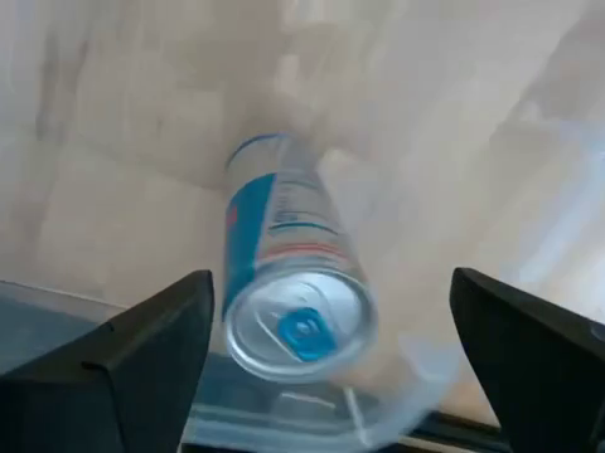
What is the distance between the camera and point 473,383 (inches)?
14.9
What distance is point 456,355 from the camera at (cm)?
35.7
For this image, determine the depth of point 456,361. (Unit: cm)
36.1
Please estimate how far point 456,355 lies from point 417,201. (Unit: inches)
6.3
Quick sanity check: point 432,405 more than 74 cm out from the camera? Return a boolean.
false
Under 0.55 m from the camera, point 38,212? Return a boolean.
true
